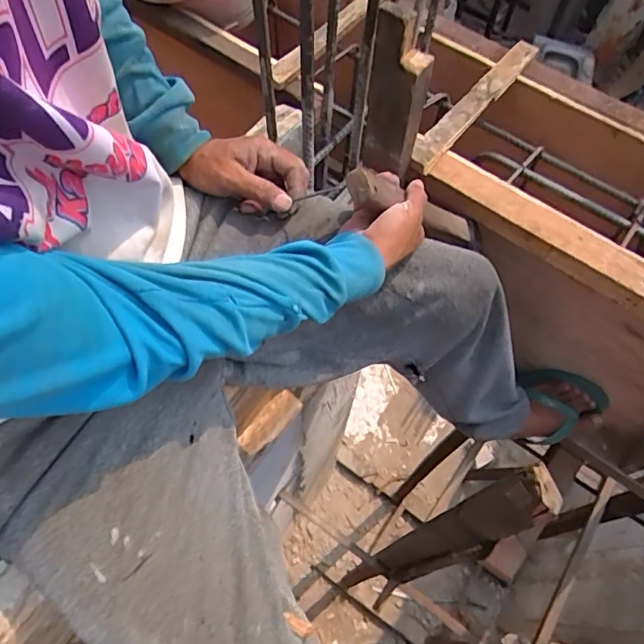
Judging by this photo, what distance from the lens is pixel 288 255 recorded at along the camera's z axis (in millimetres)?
451

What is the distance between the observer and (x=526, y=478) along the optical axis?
680 mm

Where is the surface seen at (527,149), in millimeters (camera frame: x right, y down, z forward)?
(325, -274, 838)

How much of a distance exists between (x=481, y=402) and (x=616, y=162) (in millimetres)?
421

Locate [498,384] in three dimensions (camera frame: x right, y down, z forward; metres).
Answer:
(0.247, 0.088, 0.737)

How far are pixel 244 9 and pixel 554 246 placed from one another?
653 millimetres

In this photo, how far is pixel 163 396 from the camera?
1.505 ft

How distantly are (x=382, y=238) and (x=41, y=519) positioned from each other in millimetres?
372

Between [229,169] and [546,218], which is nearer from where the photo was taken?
[229,169]

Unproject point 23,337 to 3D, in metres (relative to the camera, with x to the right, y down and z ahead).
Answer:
(-0.149, 0.008, 0.266)

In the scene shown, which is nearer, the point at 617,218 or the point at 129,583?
the point at 129,583

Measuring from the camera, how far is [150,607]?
39.8 centimetres

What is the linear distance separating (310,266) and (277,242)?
0.294 feet

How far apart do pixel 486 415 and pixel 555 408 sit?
0.161 meters

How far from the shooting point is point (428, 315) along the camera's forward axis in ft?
1.867

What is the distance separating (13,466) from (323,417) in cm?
126.3

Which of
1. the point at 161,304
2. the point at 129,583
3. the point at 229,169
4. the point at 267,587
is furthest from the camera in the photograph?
the point at 229,169

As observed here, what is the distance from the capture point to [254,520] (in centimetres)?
48.5

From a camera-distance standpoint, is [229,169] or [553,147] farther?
[553,147]

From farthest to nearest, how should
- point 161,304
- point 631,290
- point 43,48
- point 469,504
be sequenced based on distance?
point 469,504, point 631,290, point 161,304, point 43,48

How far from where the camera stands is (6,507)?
1.357 feet

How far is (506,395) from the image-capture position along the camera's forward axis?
2.539 feet

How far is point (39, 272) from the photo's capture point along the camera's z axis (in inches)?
11.13
